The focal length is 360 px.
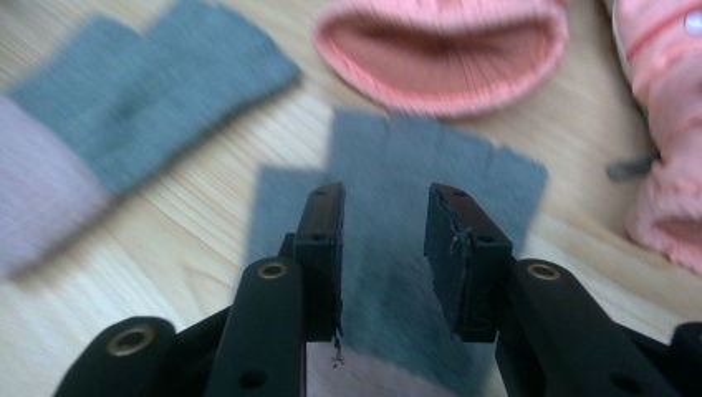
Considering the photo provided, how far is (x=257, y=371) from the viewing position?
47 mm

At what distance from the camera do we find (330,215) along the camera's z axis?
0.280 ft

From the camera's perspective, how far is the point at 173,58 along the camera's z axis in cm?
17.7

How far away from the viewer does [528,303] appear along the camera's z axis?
6.1cm

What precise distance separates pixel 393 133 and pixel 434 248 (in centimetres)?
7.1

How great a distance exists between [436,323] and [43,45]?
9.72 inches

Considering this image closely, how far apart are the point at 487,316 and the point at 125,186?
0.478ft

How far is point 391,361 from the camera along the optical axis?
4.82 inches

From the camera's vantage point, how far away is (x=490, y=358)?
0.406 ft

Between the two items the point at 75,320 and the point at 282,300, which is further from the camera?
the point at 75,320

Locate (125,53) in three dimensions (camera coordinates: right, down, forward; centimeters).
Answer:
(-11.4, -7.3, 18.0)

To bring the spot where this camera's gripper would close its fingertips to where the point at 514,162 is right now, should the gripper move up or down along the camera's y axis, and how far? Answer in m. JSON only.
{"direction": "up", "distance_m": 0.021}

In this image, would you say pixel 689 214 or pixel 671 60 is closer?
pixel 689 214

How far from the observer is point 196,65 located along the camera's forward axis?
17.6cm

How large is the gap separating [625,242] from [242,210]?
0.519 feet

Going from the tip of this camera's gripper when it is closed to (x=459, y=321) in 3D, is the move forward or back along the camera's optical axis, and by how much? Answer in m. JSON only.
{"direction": "back", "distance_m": 0.033}

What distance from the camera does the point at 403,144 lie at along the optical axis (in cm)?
15.5

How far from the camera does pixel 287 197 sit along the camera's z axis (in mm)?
156

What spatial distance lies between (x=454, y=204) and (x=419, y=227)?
5.0 centimetres

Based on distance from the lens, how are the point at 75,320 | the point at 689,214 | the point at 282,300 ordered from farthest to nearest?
1. the point at 75,320
2. the point at 689,214
3. the point at 282,300

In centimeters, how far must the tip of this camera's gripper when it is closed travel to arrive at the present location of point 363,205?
3.2

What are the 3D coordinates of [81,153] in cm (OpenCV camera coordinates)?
(-11.3, -1.9, 15.0)

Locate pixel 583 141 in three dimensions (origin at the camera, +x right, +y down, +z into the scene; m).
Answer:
(0.107, -0.026, 0.165)

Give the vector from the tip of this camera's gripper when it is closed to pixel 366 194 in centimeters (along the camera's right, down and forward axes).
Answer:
(-0.2, -0.8, 3.4)

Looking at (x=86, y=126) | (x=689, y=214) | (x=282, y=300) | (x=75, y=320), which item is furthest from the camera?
(x=86, y=126)

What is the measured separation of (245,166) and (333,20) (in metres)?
0.074

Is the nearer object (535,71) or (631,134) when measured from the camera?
(535,71)
